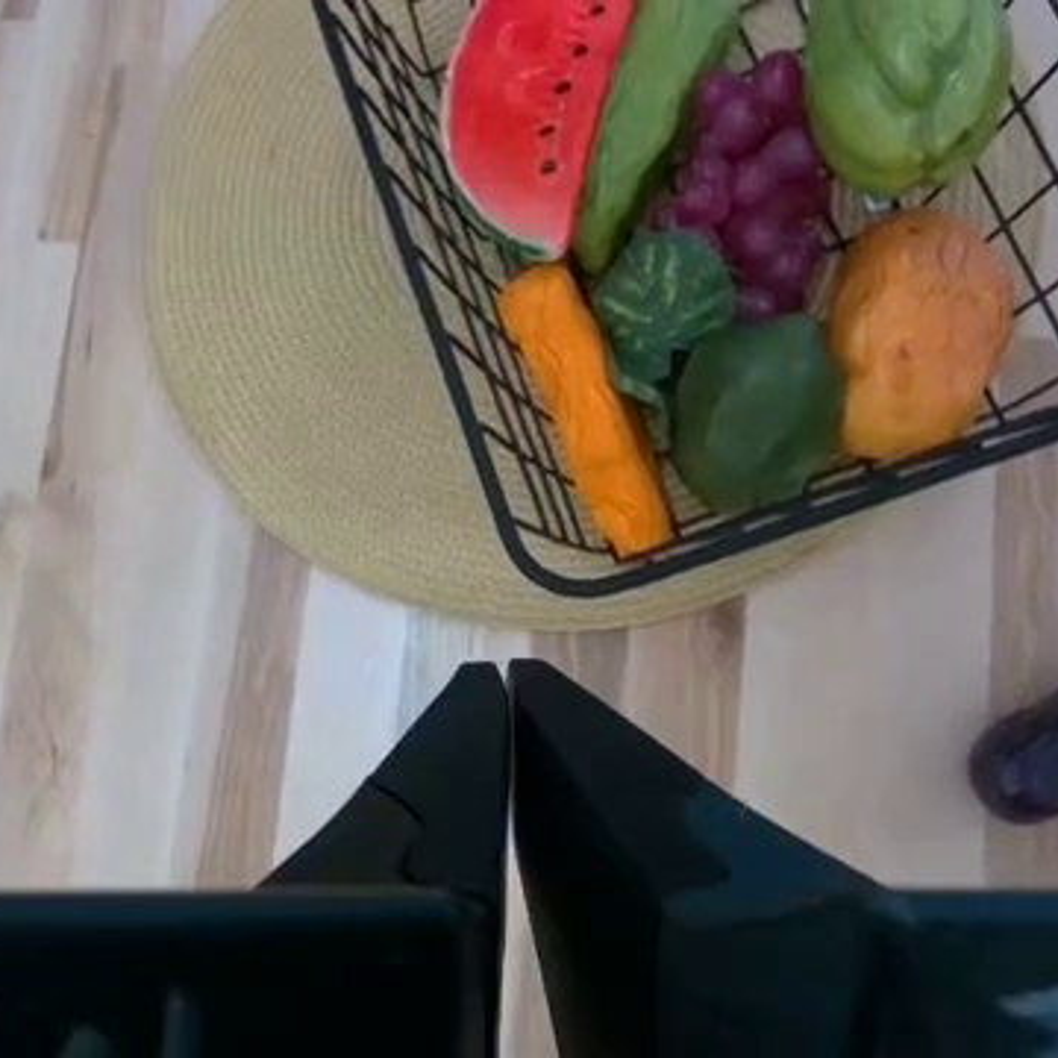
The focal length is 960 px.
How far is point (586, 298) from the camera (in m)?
0.373
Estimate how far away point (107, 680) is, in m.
0.408
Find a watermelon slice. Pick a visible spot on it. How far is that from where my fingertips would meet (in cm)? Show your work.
Where the fingertips would meet: at (499, 704), depth ≈ 11.0 cm
Watermelon slice: at (536, 54), depth ≈ 36.0 cm
Ahead = object depth - fingertip depth = 36.0 - 11.0 = 25.0 cm
Right of the fingertips ≈ 3.7 cm
Down from the fingertips ≈ -20.3 cm
Distance = sqrt(ahead^2 + right^2 + down^2) = sqrt(25.0^2 + 3.7^2 + (-20.3)^2) = 32.4 cm
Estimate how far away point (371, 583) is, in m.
0.392
